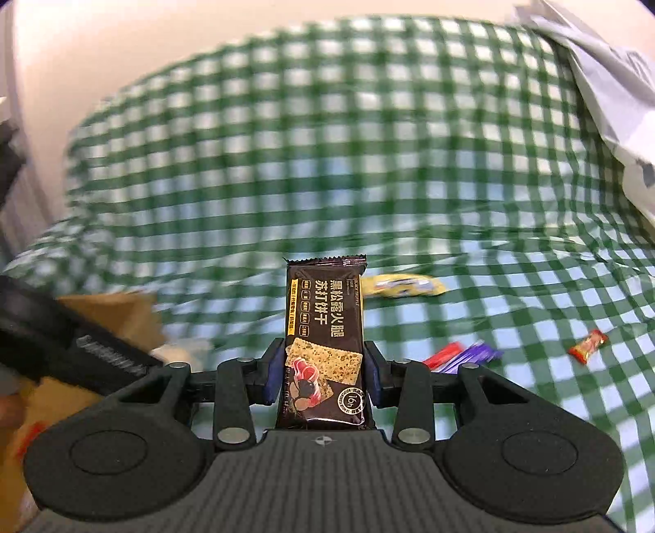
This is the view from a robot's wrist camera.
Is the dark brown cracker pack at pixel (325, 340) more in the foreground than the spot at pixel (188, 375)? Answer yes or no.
No
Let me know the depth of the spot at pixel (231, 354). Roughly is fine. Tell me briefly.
Looks like 372 mm.
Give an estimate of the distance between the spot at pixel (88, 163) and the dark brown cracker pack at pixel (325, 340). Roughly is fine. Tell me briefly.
The distance is about 713 mm.
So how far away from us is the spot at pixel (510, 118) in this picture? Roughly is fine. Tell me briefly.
Roughly 440 mm.
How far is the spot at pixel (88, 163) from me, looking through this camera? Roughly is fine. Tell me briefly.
510 mm.
